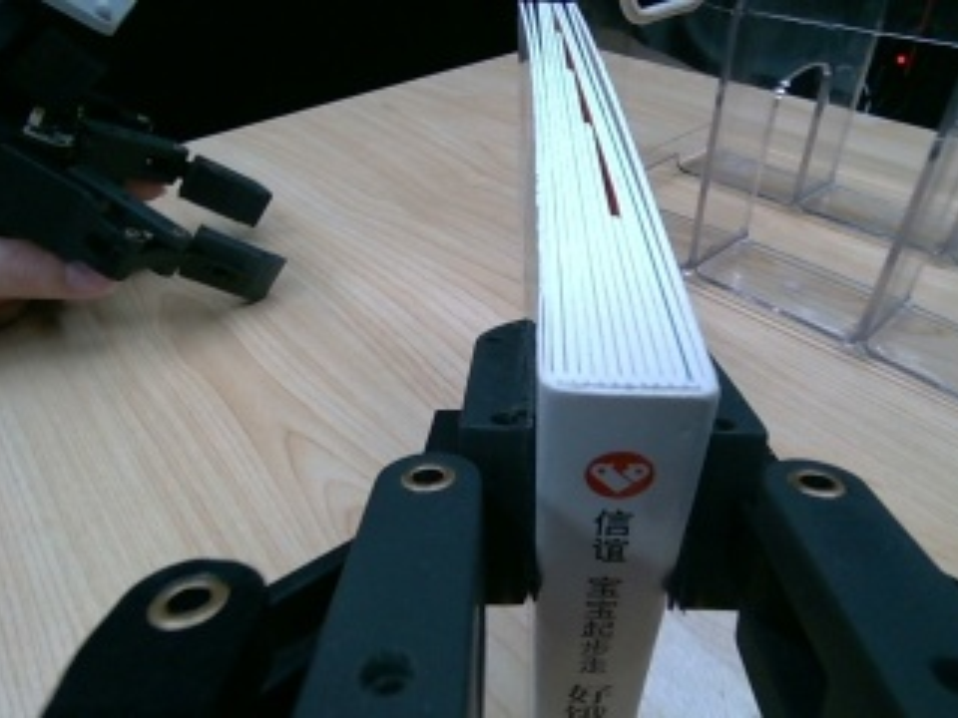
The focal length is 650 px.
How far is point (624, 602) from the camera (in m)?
0.081
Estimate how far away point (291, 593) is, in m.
0.065
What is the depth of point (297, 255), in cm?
33.1
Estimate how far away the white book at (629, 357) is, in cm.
6.9
